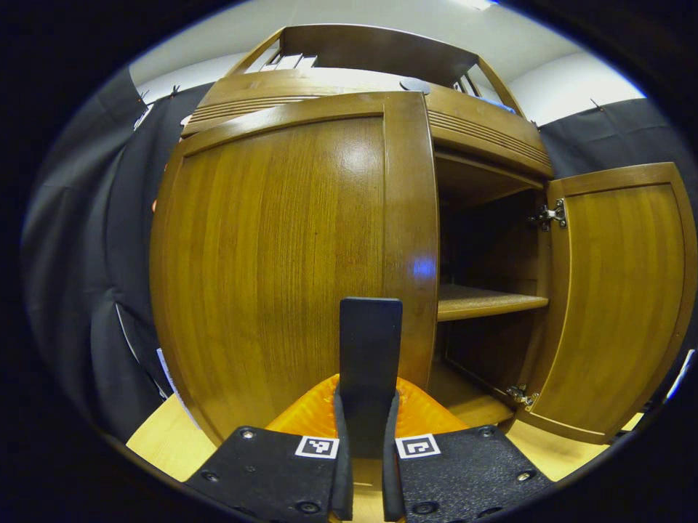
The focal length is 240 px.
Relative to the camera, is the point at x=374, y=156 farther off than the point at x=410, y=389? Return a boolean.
True

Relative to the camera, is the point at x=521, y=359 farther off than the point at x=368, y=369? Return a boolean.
True

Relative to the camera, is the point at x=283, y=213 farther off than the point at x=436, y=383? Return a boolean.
False

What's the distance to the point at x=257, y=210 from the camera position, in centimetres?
About 16.6 centimeters.

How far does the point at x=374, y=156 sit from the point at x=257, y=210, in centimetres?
About 9.7 centimeters.

